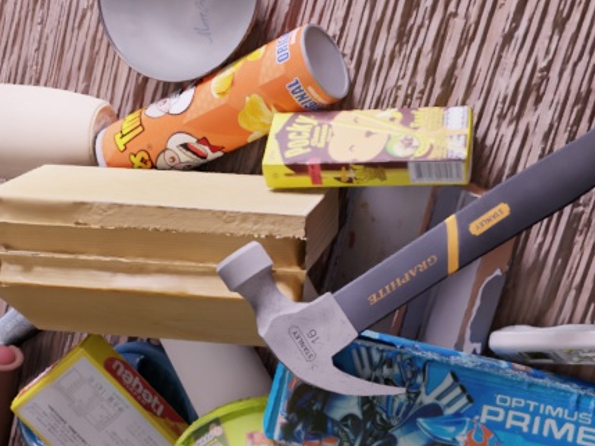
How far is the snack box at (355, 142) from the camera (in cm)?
93.3
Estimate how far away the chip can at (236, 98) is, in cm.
101.7
